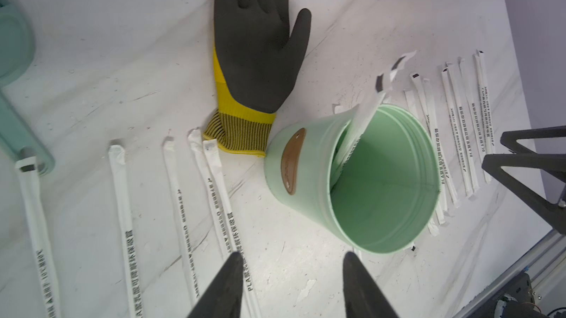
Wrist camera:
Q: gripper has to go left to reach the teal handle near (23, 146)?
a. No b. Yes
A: b. Yes
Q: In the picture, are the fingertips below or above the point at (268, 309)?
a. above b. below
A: a. above
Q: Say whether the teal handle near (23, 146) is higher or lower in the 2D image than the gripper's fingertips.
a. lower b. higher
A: b. higher
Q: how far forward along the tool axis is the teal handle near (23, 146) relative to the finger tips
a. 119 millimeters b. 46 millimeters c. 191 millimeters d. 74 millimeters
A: a. 119 millimeters
